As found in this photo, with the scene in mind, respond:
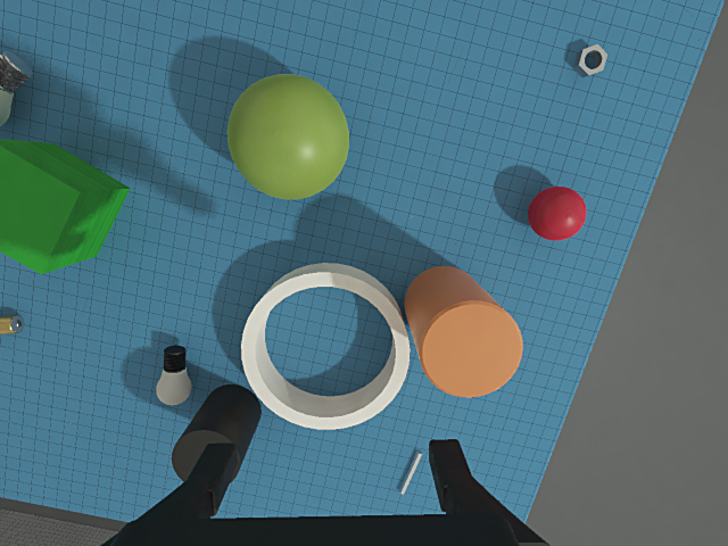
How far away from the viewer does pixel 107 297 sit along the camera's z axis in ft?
0.847

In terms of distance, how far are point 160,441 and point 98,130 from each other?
0.187 meters

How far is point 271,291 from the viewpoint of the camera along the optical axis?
0.233 metres

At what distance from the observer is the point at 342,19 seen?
22.6 centimetres

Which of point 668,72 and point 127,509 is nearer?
point 668,72

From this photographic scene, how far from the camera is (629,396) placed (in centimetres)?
129.8

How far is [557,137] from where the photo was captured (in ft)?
0.784

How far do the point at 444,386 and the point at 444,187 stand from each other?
0.359ft

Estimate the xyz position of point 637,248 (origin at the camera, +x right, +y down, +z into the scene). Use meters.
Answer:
(0.736, -0.066, 1.199)

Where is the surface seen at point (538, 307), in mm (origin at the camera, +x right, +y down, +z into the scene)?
(102, 20, 261)

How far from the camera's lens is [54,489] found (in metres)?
0.287

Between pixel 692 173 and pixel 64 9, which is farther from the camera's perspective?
pixel 692 173

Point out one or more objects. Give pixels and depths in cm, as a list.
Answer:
- cylinder (461, 333): 18.9 cm
- bulb (174, 377): 25.3 cm
- ball (288, 137): 18.4 cm
- cube (54, 205): 20.2 cm

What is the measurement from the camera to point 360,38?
0.747 ft

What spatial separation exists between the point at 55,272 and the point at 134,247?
49mm

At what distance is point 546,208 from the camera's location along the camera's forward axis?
0.733 feet

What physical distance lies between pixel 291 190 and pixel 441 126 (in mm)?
92
